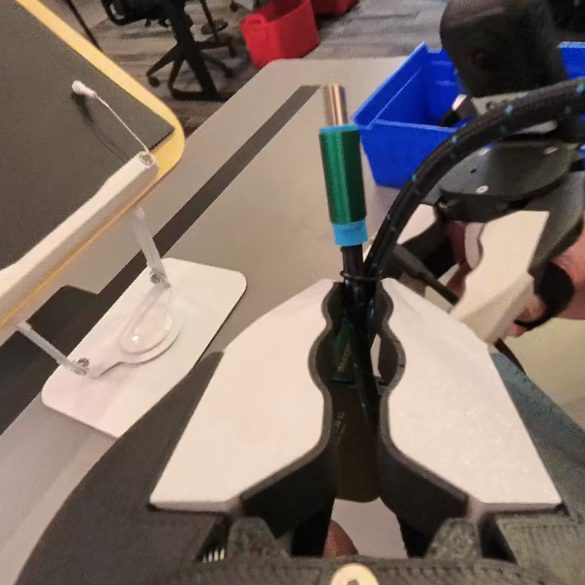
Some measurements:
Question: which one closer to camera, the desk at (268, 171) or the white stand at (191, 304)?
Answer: The white stand.

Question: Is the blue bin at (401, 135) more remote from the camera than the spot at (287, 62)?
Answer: No.

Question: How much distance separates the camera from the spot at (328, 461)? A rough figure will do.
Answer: 0.07 m.

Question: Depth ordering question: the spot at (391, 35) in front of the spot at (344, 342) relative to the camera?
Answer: No.

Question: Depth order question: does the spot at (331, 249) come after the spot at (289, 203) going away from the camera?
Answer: No.

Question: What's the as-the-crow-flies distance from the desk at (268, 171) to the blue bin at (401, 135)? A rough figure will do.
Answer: 0.26 m.

